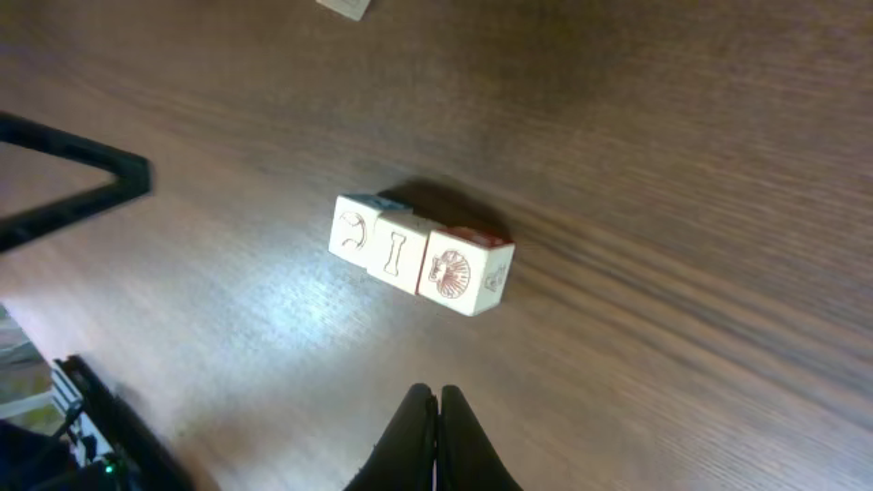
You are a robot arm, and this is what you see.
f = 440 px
- Given the gripper's current pointing direction, how far ahead of the fingertips is the cube seen at (468, 257)? Roughly is fine.
- 9 cm
- Does the cube seen at (468, 257) appear on the left or right relative to the tool tip?
- Right
